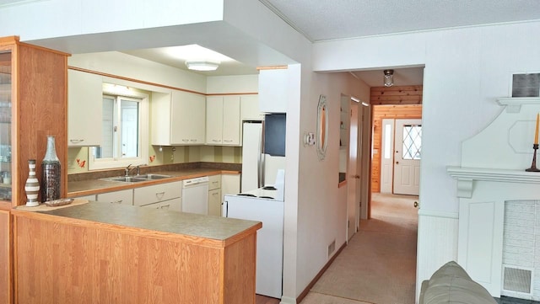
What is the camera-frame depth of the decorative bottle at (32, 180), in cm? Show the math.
Edge pixels: (32, 159), (32, 206)
Physical span across the line of sight ≈ 32.4 cm
Span in the image = 206 - 159 = 47 px
Focal length ≈ 390 px
Distance = focal length * physical span / span in the image = 390 * 32.4 / 47 = 268.9 cm
